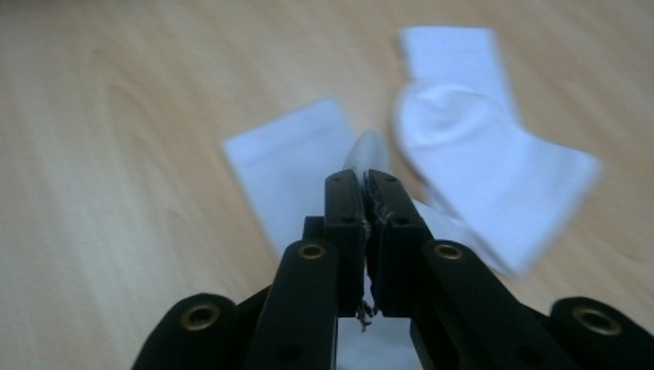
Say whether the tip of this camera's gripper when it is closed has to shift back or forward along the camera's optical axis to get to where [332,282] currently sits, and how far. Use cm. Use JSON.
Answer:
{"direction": "back", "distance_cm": 4.9}

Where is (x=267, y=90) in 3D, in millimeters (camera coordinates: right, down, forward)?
(-36, -58, 207)

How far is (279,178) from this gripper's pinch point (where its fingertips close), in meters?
0.082

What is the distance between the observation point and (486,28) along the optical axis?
0.254 metres

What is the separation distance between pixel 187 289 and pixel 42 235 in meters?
0.075

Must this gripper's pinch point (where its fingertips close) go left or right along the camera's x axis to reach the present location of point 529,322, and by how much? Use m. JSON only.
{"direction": "right", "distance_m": 0.023}

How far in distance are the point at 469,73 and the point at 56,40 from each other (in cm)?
26.4

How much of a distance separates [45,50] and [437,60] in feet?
0.805

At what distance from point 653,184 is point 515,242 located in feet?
0.412

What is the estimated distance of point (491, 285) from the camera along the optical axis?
0.061 metres

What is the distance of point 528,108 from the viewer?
23.1 cm

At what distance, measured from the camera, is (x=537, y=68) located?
24.6cm

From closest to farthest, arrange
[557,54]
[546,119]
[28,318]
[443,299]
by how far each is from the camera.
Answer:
[443,299]
[28,318]
[546,119]
[557,54]

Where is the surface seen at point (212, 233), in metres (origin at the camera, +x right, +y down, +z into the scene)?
(-0.059, 0.025, 0.172)

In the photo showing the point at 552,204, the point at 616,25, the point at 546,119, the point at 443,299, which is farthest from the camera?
the point at 616,25

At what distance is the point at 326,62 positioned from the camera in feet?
0.724

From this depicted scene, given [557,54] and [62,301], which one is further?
[557,54]

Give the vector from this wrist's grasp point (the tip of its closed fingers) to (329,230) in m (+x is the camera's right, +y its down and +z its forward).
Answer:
(-0.008, 0.004, -0.034)

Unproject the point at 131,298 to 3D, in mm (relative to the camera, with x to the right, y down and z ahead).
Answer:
(-91, 54, 157)

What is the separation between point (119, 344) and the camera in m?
0.149

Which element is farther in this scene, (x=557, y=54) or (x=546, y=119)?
(x=557, y=54)

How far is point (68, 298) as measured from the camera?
0.153m

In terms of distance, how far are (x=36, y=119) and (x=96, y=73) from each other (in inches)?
1.59

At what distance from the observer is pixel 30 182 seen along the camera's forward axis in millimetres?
168

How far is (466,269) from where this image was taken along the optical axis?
6.6 centimetres

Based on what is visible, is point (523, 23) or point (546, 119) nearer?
point (546, 119)
